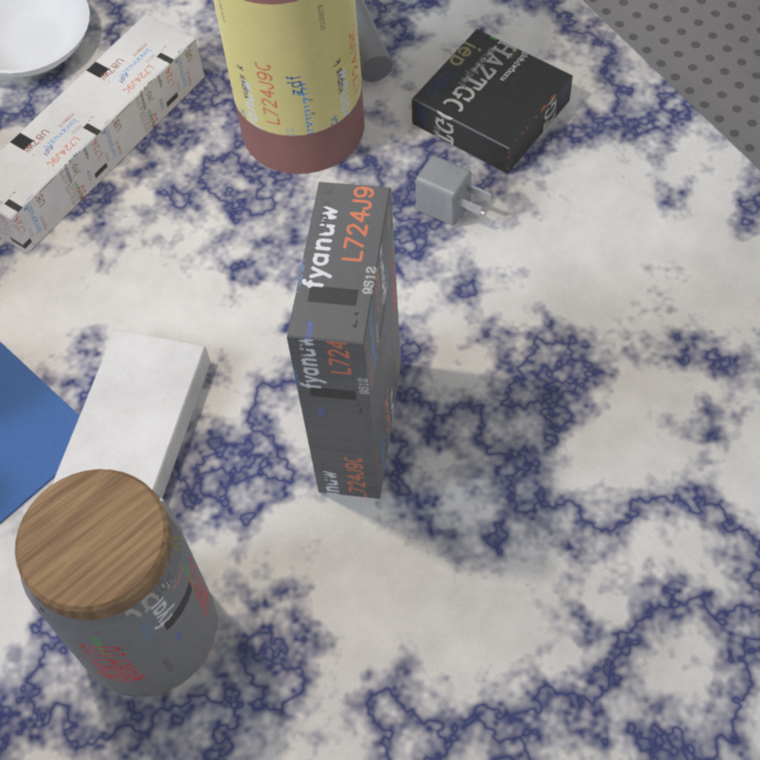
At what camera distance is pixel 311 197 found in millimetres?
856

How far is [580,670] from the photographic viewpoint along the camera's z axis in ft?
2.244

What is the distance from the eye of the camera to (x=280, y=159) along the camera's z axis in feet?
2.807

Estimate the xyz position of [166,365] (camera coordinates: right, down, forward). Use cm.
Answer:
(-13.2, -0.9, 76.9)

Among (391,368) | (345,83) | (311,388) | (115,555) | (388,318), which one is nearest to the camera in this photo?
(115,555)

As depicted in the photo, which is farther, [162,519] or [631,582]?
[631,582]

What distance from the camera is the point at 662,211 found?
2.745 ft

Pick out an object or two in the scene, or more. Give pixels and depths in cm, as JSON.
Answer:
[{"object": "box", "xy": [347, 337], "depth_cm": 59.0}]

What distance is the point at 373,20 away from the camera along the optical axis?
937 millimetres

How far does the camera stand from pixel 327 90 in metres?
0.804

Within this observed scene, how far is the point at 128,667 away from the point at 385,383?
8.14 inches

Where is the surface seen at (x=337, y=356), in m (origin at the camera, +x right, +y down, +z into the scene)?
(-0.021, -0.012, 0.601)

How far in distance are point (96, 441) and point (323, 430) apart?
0.156 meters

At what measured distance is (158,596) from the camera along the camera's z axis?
59.3 centimetres

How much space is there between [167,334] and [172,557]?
238mm

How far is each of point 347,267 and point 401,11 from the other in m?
0.400

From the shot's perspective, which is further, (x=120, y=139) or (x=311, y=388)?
(x=120, y=139)

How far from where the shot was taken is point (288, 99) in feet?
2.630
